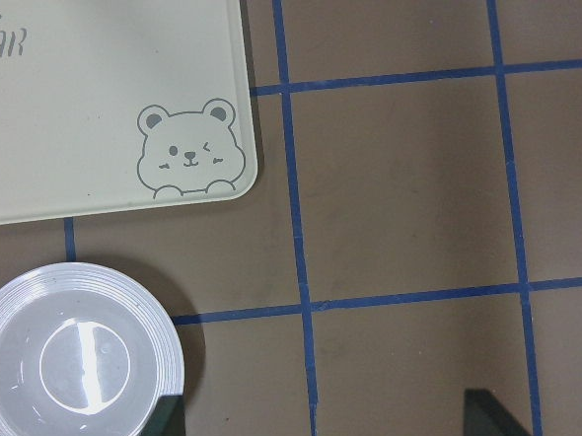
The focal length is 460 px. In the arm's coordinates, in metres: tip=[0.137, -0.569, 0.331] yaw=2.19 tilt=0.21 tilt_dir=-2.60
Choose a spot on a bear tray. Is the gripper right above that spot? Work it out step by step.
Bear tray: at (88, 108)
Spot straight below the gripper: (295, 320)
Error right in the image ≈ -0.218 m
Error up in the image ≈ 0.230 m
Image right, in the arm's axes = (cos(yaw), sin(yaw)) = (cos(2.19), sin(2.19)) = (-0.580, 0.814)
Image up, in the arm's axes = (-sin(yaw), cos(yaw)) = (-0.814, -0.580)
Move = error right × image right + error up × image up = -0.218 × (-0.580, 0.814) + 0.230 × (-0.814, -0.580) = (-0.061, -0.311) m
New position = tip + move = (0.137, -0.569) + (-0.061, -0.311) = (0.076, -0.880) m
Length of the move = √((-0.061)² + (-0.311)²) = 0.317 m
Lined up (within 0.02 m)? 0.317 ≥ 0.02, so no
